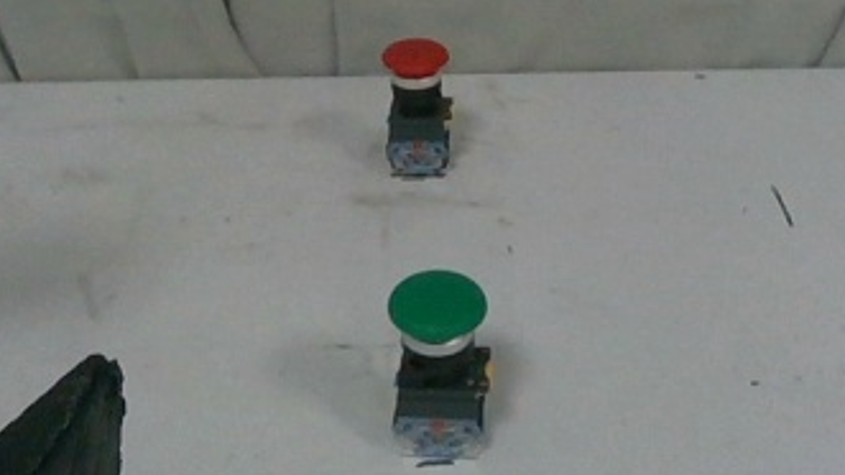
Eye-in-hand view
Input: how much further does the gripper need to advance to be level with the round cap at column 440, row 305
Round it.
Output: 23 centimeters.
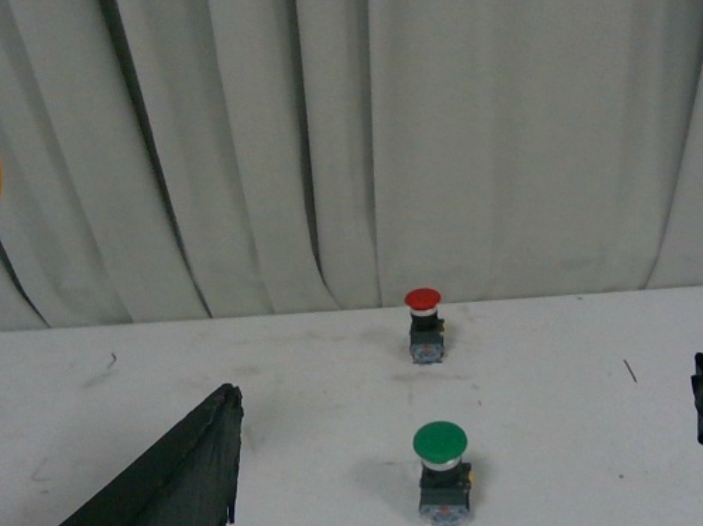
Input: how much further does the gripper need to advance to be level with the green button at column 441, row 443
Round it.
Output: 20 centimeters.
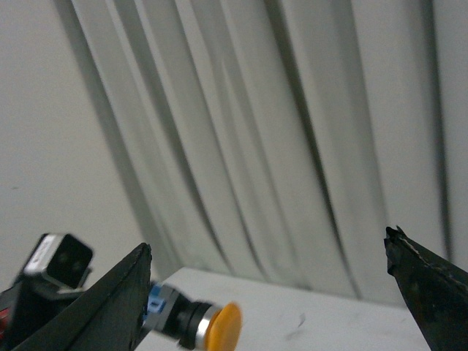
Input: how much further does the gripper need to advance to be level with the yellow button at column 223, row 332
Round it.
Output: 5 centimeters.
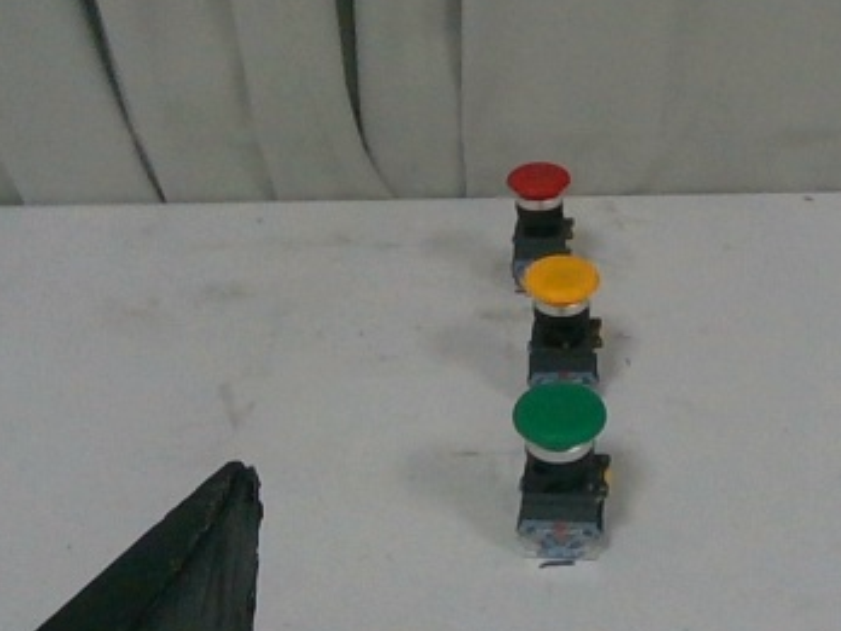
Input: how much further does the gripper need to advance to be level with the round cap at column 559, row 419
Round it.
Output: 23 centimeters.
